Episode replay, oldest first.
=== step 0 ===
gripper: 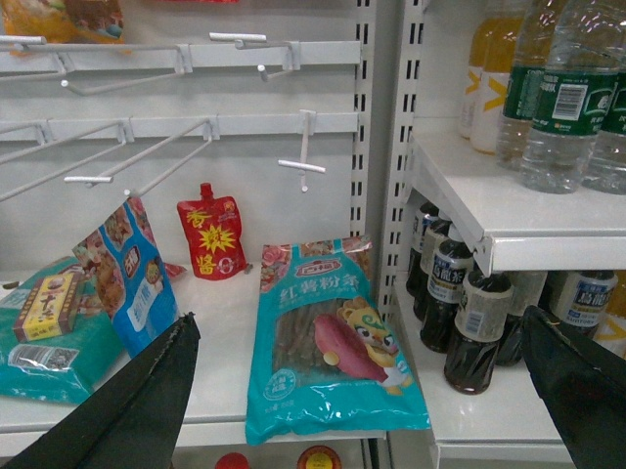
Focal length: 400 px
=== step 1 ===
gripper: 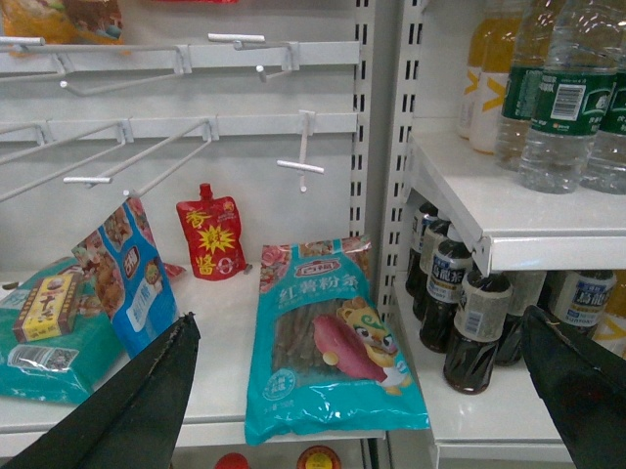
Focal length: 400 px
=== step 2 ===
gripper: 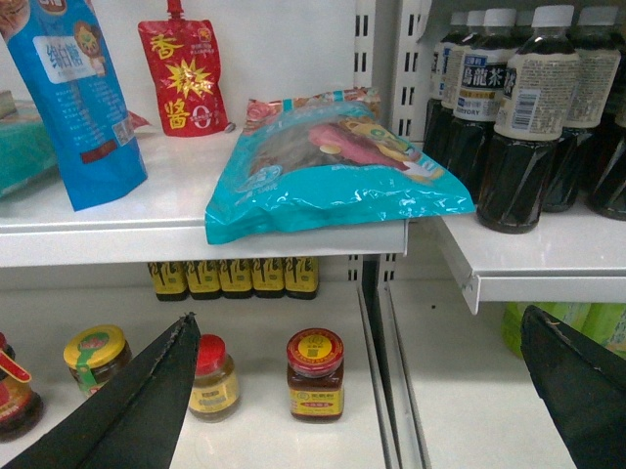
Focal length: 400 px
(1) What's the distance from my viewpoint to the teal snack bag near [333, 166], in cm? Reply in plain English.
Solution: The camera is 32.0 centimeters from the teal snack bag near [333, 166].
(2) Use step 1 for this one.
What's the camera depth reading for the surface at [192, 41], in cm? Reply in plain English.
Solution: That's 55.5 centimeters.
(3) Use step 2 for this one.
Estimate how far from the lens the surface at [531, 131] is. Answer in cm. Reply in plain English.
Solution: 36.2 centimeters.
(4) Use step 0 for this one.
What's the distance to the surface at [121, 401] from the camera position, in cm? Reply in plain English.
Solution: 6.9 centimeters.
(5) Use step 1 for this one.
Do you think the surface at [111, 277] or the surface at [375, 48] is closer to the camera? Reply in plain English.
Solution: Pretty sure it's the surface at [111, 277].
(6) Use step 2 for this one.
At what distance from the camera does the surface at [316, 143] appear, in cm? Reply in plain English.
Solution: Roughly 36.6 centimeters.
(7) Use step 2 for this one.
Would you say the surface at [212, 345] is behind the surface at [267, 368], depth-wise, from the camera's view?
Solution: no
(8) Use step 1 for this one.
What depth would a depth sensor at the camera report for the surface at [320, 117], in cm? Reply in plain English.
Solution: Maybe 60.5 centimeters.
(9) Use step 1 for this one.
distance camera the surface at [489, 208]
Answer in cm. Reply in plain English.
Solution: Depth: 38.2 centimeters.
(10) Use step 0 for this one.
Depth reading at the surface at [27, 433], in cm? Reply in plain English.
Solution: About 44.7 centimeters from the camera.
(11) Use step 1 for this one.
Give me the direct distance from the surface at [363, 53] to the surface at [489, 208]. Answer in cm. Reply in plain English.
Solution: ~34.6 centimeters
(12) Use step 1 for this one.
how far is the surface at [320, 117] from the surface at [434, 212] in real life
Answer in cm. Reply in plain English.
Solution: It comes to 24.0 centimeters.
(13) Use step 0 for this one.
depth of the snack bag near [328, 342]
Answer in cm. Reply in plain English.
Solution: Maybe 49.5 centimeters.
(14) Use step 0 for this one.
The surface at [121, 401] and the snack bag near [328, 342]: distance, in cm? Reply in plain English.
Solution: It comes to 44.0 centimeters.
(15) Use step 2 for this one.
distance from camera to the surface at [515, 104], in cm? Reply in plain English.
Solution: 36.2 centimeters or so.
